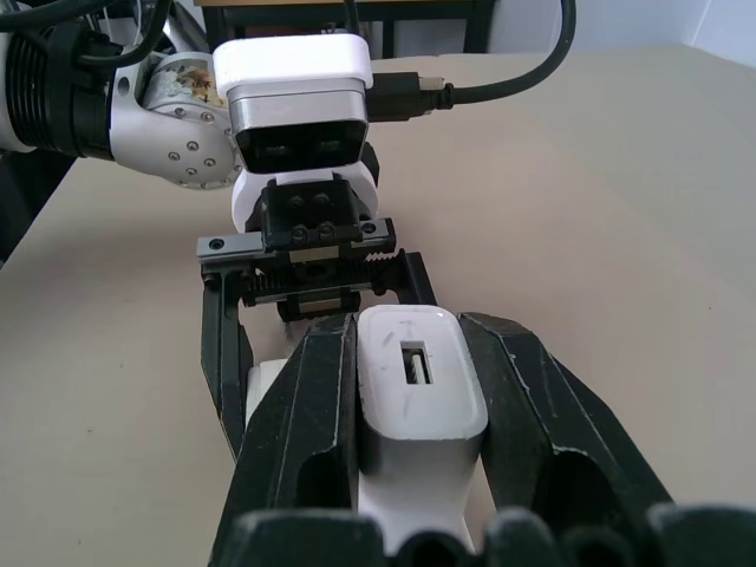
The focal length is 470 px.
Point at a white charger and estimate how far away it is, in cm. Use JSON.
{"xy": [416, 396], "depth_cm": 8.0}
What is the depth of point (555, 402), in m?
0.07
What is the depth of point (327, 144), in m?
0.15
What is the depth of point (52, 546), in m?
0.15
